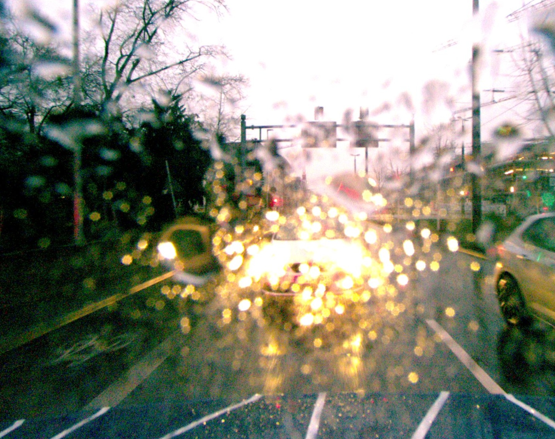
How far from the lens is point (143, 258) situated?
384 inches

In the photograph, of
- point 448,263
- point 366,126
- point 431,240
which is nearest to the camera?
point 448,263

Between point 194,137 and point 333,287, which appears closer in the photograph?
point 333,287

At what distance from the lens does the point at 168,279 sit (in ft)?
29.4

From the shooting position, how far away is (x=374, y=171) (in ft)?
123

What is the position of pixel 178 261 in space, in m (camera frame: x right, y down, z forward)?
(-2.90, 1.26, 11.63)

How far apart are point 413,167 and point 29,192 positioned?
64.5 feet

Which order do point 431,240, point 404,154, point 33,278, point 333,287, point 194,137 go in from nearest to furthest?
1. point 333,287
2. point 33,278
3. point 431,240
4. point 404,154
5. point 194,137

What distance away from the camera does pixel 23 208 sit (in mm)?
10257

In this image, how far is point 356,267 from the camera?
241 inches

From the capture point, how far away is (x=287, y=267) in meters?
5.70

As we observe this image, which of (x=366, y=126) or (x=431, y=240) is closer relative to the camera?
(x=431, y=240)

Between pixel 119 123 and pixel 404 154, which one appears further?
pixel 404 154

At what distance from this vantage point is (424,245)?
540 inches

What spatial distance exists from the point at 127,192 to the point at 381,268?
35.9 feet

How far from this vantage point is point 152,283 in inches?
333

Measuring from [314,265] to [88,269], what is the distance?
15.4ft

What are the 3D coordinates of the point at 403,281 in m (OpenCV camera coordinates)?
(2.84, 1.36, 7.71)

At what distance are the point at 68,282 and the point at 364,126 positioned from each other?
20236mm

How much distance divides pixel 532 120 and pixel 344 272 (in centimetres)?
685

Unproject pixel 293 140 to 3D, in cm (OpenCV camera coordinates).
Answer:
(126, -514, 2355)

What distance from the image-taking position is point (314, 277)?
18.1 ft

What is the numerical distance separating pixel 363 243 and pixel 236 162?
27.0 metres
